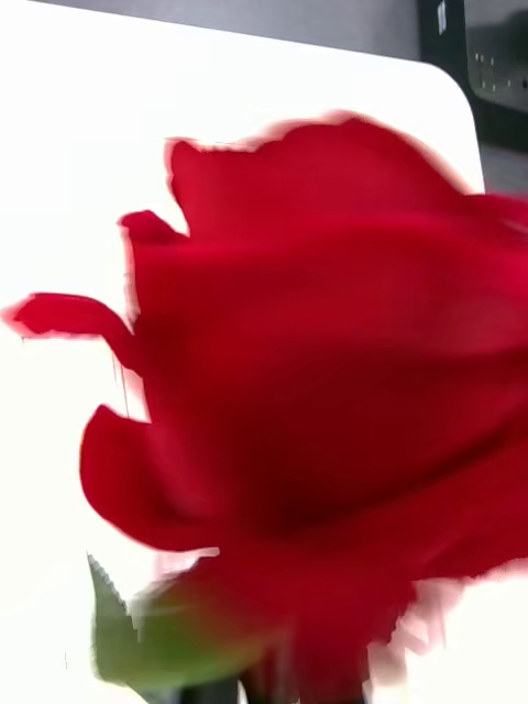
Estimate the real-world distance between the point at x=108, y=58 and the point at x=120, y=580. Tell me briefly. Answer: That's roughly 325 mm.
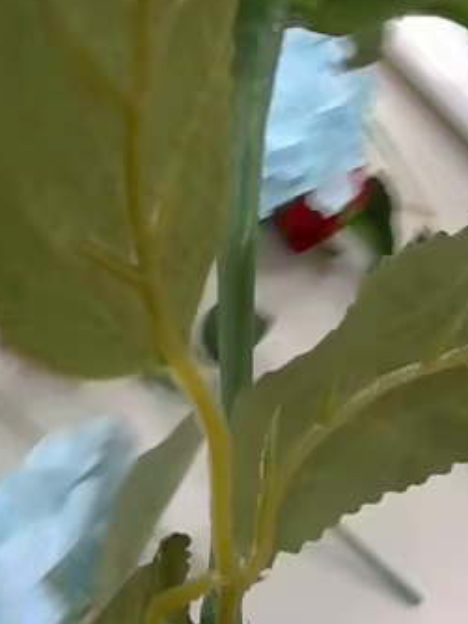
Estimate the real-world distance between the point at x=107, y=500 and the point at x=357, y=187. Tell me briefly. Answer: That's roughly 303 mm.
